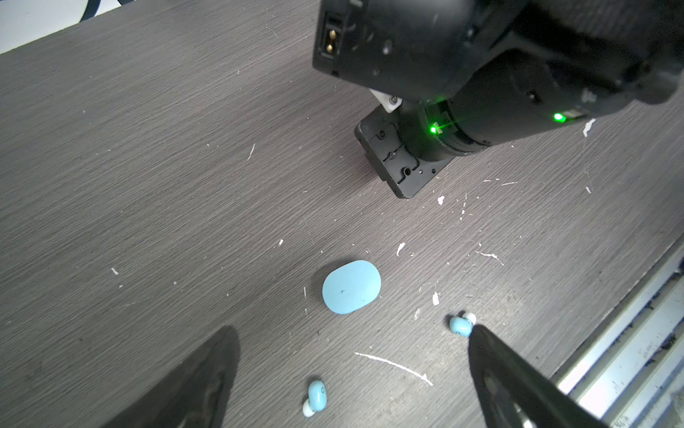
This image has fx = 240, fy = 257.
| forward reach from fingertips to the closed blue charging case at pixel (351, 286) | 10.9 cm |
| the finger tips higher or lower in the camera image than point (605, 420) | higher |
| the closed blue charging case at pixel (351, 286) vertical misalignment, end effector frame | down 8.0 cm |
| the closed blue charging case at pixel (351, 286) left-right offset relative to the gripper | right 0.3 cm |
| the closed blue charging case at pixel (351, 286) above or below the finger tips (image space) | above |
